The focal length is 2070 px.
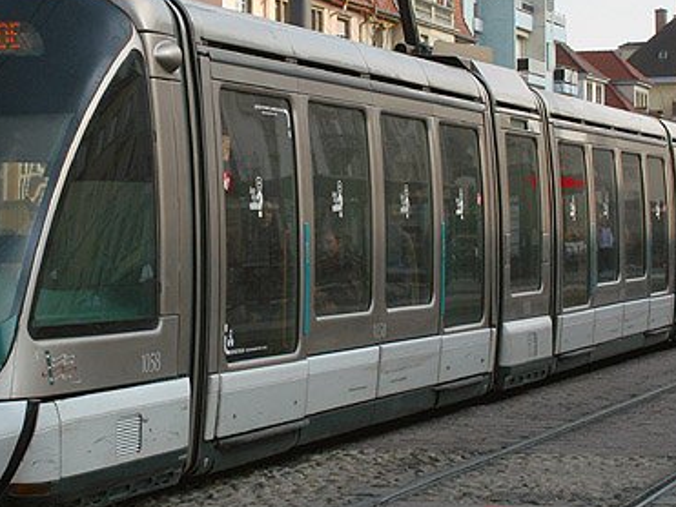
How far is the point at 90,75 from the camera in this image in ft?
35.2

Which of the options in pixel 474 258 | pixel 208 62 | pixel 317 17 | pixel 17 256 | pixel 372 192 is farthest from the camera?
pixel 317 17

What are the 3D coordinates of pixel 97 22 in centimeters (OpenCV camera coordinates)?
(-129, -123, 1098)

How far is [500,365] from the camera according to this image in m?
18.5

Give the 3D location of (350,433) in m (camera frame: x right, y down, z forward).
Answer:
(0.10, 1.38, 15.98)

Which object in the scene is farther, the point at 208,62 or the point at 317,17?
the point at 317,17

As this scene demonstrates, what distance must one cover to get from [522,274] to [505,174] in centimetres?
103

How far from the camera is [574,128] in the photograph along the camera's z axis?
22055 mm

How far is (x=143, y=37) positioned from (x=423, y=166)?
5358 millimetres

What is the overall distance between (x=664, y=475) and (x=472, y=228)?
4693mm

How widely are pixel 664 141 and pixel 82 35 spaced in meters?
17.5

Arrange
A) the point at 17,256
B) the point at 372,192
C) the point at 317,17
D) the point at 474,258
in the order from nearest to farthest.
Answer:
the point at 17,256 < the point at 372,192 < the point at 474,258 < the point at 317,17

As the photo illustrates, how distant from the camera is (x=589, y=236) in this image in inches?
873

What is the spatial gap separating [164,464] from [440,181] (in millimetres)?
5904

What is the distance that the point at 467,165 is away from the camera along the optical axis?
17.6m

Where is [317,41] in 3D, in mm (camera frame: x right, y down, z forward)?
(-135, -1445, 14046)

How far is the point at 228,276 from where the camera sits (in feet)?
39.7

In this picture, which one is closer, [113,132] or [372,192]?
[113,132]

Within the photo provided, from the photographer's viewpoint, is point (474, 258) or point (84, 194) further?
point (474, 258)

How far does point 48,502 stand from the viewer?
399 inches

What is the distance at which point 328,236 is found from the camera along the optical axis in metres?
13.8

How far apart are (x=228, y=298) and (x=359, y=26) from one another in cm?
6088

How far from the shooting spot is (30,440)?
994 centimetres
